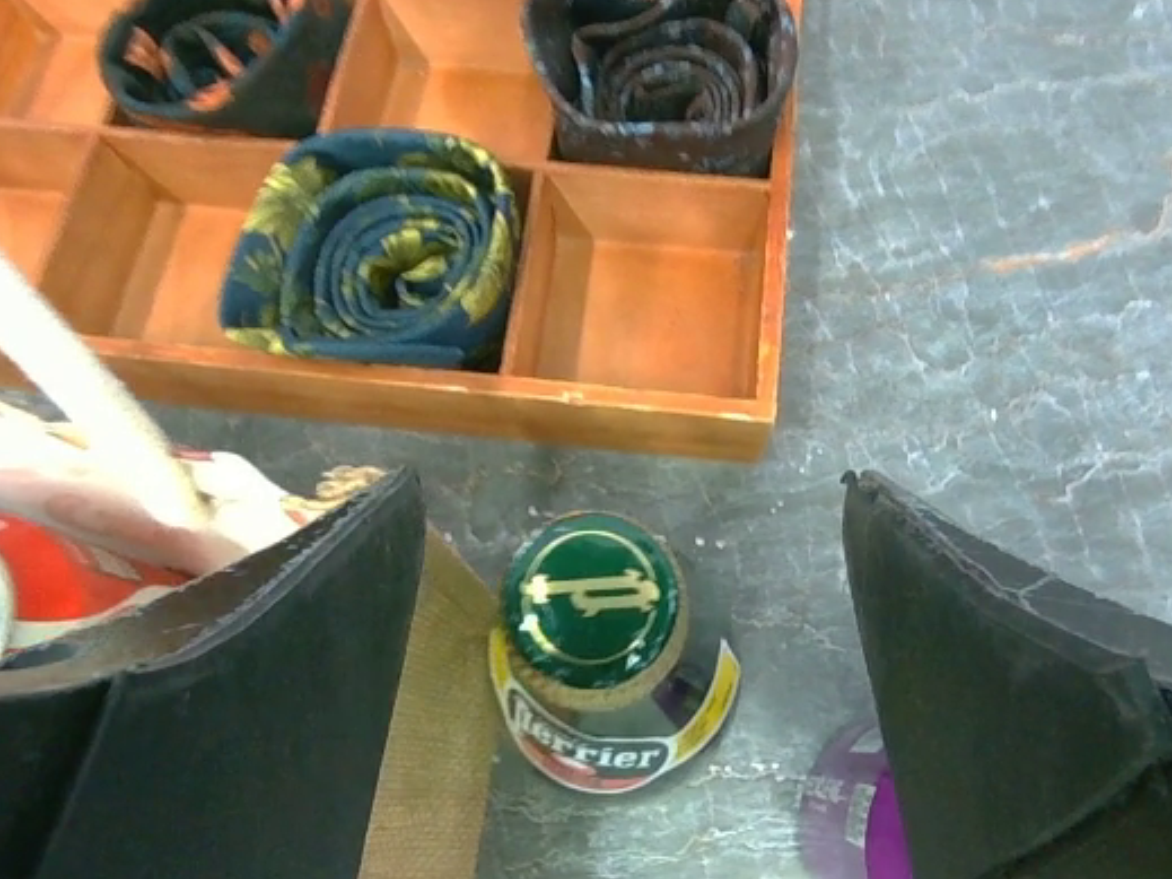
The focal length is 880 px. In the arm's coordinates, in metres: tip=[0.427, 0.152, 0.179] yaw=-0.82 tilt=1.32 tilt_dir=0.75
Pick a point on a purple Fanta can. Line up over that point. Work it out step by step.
Purple Fanta can: at (854, 846)
Spot straight below the gripper: (639, 653)
Gap right in the picture ≈ 0.050 m
Gap up in the picture ≈ -0.056 m
Picture right, in the arm's axes = (cos(yaw), sin(yaw)) = (cos(-0.82), sin(-0.82)) = (0.682, -0.731)
Picture up, in the arm's axes = (-sin(yaw), cos(yaw)) = (0.731, 0.682)
Move = gap right * picture right + gap up * picture up = 0.050 * (0.682, -0.731) + (-0.056) * (0.731, 0.682) = (-0.007, -0.075) m
Goal = tip + move = (0.427, 0.152) + (-0.007, -0.075) = (0.420, 0.077) m
Length of the move = sqrt((-0.007)^2 + (-0.075)^2) = 0.075 m
Lined up already (within 0.02 m)? 0.075 >= 0.02, so no
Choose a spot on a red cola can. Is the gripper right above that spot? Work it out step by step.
Red cola can: at (5, 586)
Spot straight below the gripper: (639, 653)
Gap right in the picture ≈ -0.139 m
Gap up in the picture ≈ -0.003 m
Picture right, in the arm's axes = (cos(yaw), sin(yaw)) = (cos(-0.82), sin(-0.82)) = (0.682, -0.731)
Picture up, in the arm's axes = (-sin(yaw), cos(yaw)) = (0.731, 0.682)
Move = gap right * picture right + gap up * picture up = -0.139 * (0.682, -0.731) + (-0.003) * (0.731, 0.682) = (-0.097, 0.100) m
Goal = tip + move = (0.427, 0.152) + (-0.097, 0.100) = (0.330, 0.252) m
Length of the move = sqrt((-0.097)^2 + 0.100^2) = 0.139 m
Lined up (within 0.02 m)? 0.139 >= 0.02, so no
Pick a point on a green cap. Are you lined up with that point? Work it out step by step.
Green cap: at (592, 602)
Spot straight below the gripper: (639, 653)
Gap right in the picture ≈ -0.004 m
Gap up in the picture ≈ -0.021 m (measured parallel to the ground, though from here the point appears above the landing spot)
Picture right, in the arm's axes = (cos(yaw), sin(yaw)) = (cos(-0.82), sin(-0.82)) = (0.682, -0.731)
Picture up, in the arm's axes = (-sin(yaw), cos(yaw)) = (0.731, 0.682)
Move = gap right * picture right + gap up * picture up = -0.004 * (0.682, -0.731) + (-0.021) * (0.731, 0.682) = (-0.018, -0.011) m
Goal = tip + move = (0.427, 0.152) + (-0.018, -0.011) = (0.409, 0.141) m
Length of the move = sqrt((-0.018)^2 + (-0.011)^2) = 0.021 m
Lined up (within 0.02 m)? 0.021 >= 0.02, so no
